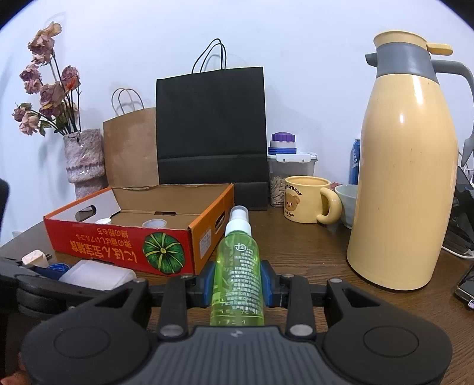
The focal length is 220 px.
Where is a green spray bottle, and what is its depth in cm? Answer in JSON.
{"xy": [237, 300], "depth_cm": 10.7}
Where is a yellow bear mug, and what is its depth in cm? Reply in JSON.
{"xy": [310, 201], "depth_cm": 40.0}
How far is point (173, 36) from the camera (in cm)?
46.9
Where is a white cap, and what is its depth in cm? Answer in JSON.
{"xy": [239, 213], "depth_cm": 18.6}
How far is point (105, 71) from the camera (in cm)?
51.0
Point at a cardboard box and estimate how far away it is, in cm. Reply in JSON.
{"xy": [144, 205], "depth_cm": 50.4}
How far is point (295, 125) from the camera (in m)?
0.543
